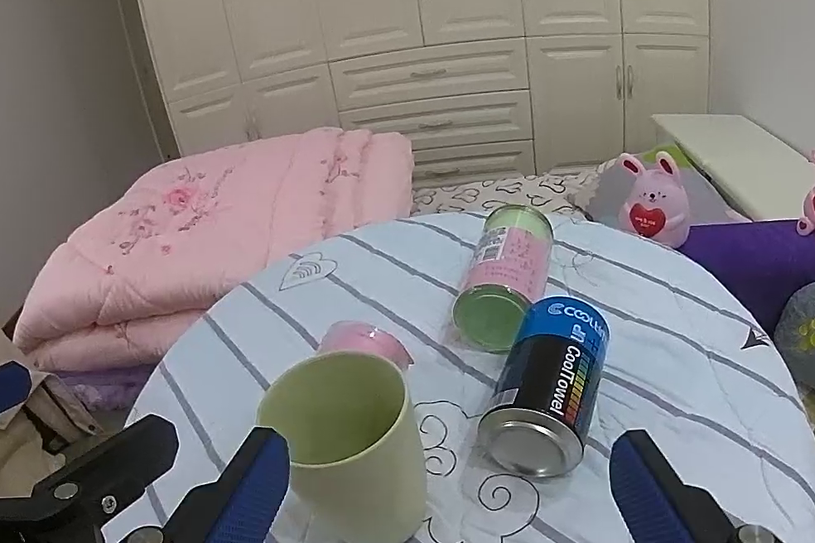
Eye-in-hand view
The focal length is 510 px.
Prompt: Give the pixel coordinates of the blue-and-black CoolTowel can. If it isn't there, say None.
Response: (548, 392)

